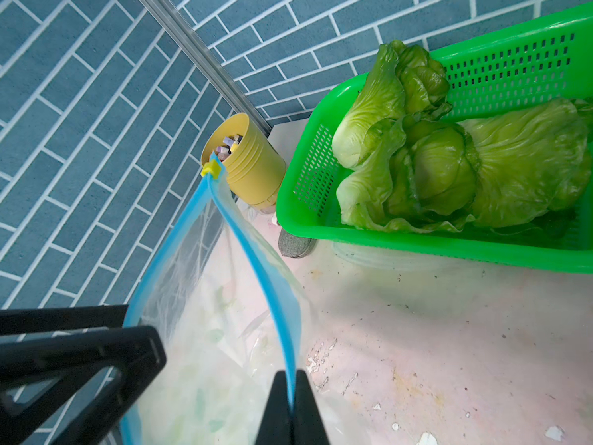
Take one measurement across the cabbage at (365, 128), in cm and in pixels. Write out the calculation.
Real span ≈ 14.6 cm
Opposite edges: (346, 167), (395, 73)
Span in pixels = √((395 - 346)² + (167 - 73)²) = 106 px
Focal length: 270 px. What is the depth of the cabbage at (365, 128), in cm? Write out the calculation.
Distance = focal length × real span / span in pixels = 270 × 14.6 / 106 = 37.2 cm
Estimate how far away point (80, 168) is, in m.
0.48
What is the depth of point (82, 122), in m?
0.48
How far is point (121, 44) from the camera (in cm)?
50.8
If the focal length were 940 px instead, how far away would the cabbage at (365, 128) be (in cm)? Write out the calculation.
Distance = focal length × real span / span in pixels = 940 × 14.6 / 106 = 129.5 cm
